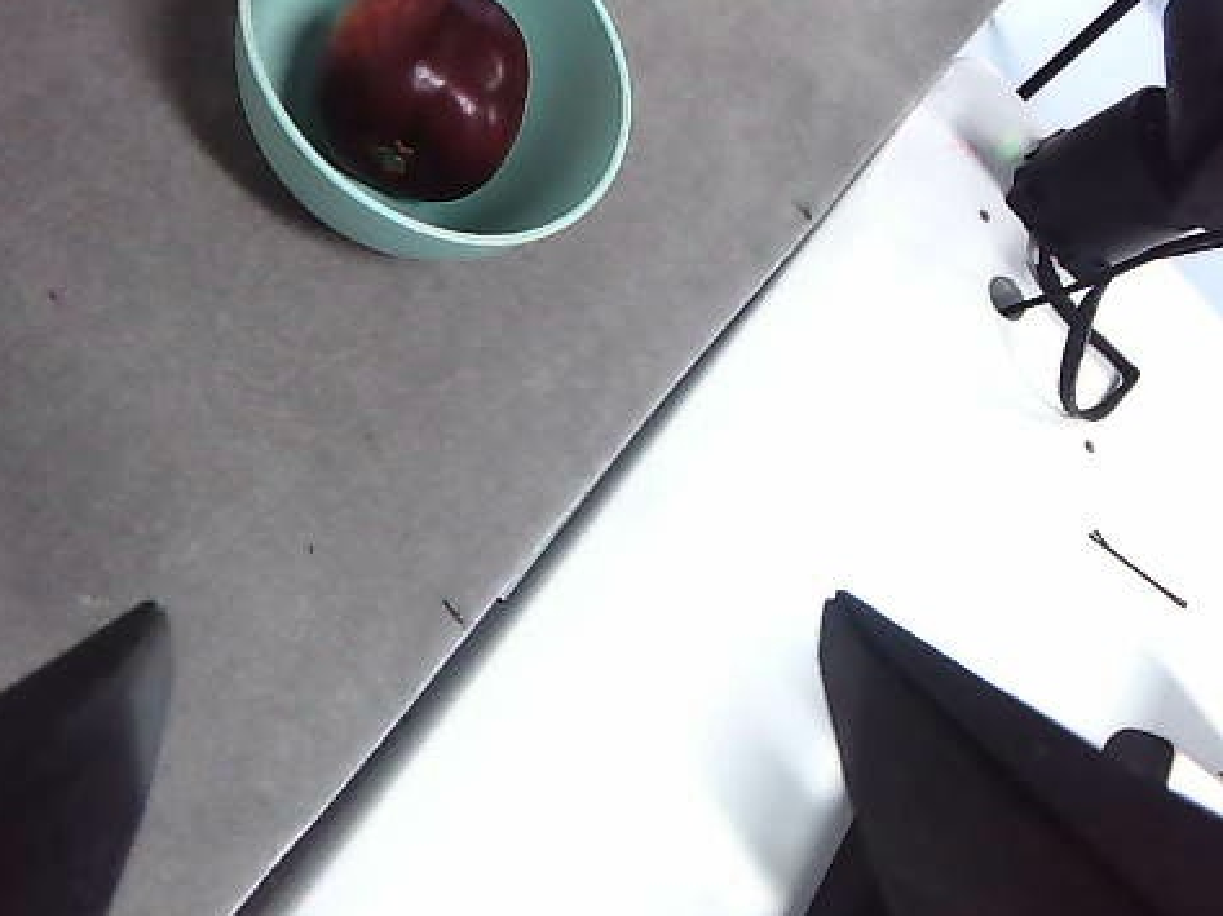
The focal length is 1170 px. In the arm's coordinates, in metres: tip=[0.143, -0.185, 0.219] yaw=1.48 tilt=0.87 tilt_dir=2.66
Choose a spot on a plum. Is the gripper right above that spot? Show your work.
Plum: pixel (422, 84)
Going straight down, the gripper lands at: (177, 778)
Gap right in the picture: about 0.040 m
Gap up in the picture: about 0.183 m
Picture right, in the arm's axes = (cos(yaw), sin(yaw)) = (cos(1.48), sin(1.48)) = (0.091, 0.996)
Picture up, in the arm's axes = (-sin(yaw), cos(yaw)) = (-0.996, 0.091)
Move = gap right * picture right + gap up * picture up = 0.040 * (0.091, 0.996) + 0.183 * (-0.996, 0.091) = (-0.179, 0.056) m
New position = tip + move = (0.143, -0.185) + (-0.179, 0.056) = (-0.036, -0.129) m
Length of the move = sqrt((-0.179)^2 + 0.056^2) = 0.188 m
Lined up (within 0.02 m)? 0.188 >= 0.02, so no
